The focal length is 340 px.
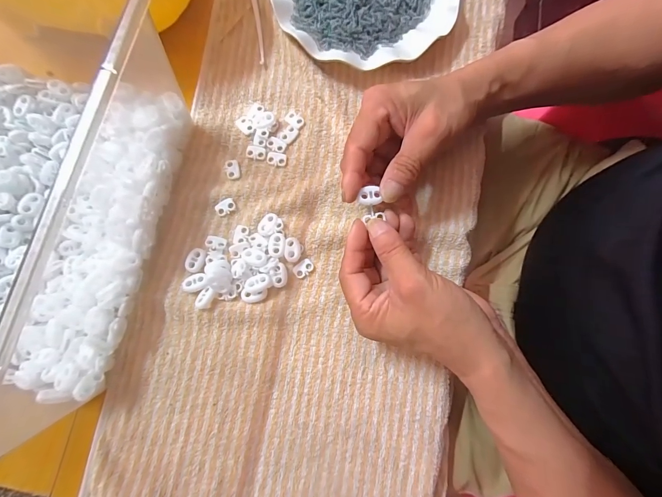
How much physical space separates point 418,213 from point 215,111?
0.219 meters

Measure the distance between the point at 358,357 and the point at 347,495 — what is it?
0.108 metres

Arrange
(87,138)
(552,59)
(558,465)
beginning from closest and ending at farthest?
(87,138), (558,465), (552,59)

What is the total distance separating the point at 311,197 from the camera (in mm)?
312

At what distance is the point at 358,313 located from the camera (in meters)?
0.251

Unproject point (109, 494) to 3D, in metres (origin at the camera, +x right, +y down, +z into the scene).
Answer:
(-0.177, 0.196, 0.269)

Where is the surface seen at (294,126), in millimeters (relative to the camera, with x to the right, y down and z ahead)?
(-36, -119, 327)

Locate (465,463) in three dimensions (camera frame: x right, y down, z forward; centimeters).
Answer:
(12.5, 20.0, 31.3)

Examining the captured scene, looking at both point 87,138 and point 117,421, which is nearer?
point 87,138

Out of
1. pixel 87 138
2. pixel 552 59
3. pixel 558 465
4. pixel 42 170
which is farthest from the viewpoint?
pixel 42 170

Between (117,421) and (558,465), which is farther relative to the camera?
(117,421)

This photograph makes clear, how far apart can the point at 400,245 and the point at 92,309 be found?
0.246 m

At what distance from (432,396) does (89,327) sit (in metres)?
0.283

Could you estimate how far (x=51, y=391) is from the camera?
0.254 metres

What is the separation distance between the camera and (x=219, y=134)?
326mm

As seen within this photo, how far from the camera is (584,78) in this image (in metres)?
0.290

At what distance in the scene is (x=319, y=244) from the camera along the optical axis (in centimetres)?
30.5

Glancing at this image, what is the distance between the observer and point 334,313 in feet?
0.975

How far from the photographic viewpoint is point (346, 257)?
0.259 metres

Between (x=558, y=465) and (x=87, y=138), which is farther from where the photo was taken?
(x=558, y=465)

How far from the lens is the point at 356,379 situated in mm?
288

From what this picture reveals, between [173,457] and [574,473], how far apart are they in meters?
0.293

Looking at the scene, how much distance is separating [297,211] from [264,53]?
16.8 cm
